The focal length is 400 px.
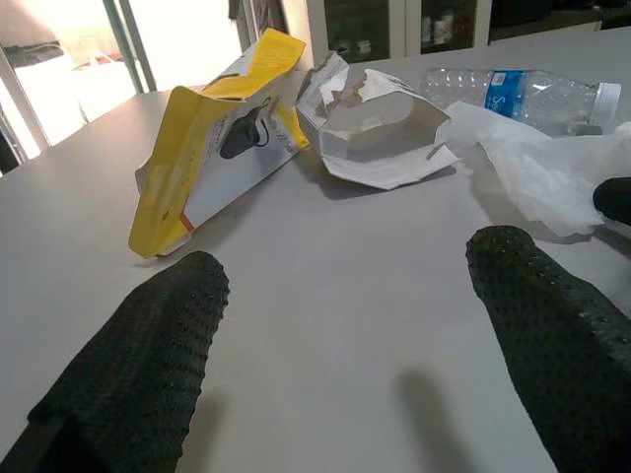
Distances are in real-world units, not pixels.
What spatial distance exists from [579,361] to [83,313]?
0.201 m

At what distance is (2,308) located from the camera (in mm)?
202

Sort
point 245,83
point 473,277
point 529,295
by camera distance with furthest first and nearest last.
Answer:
point 245,83, point 473,277, point 529,295

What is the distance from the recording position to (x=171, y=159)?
0.188 meters

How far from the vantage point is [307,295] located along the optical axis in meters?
0.183

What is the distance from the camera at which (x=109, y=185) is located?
1.080 feet

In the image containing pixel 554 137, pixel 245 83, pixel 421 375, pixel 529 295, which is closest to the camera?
pixel 529 295

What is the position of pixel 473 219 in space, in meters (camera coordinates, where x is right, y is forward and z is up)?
(0.086, 0.219, 0.009)

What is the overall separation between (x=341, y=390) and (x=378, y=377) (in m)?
0.014

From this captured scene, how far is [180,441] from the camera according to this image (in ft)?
0.244

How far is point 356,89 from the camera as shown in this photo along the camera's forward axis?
0.902 ft

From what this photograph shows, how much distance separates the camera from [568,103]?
292 millimetres

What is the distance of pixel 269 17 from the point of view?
1417 millimetres

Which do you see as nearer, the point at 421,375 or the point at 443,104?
the point at 421,375

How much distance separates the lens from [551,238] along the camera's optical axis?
0.649 feet

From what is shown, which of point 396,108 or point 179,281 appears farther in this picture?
point 396,108

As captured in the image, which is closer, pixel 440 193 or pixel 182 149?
pixel 182 149

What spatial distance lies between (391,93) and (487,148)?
72 millimetres

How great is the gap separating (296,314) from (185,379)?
0.104m

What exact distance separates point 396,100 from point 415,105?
14mm

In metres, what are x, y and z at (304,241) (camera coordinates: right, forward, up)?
(-0.007, 0.221, -0.003)

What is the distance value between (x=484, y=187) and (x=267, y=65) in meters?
0.160

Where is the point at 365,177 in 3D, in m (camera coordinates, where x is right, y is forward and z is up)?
(0.032, 0.265, 0.039)
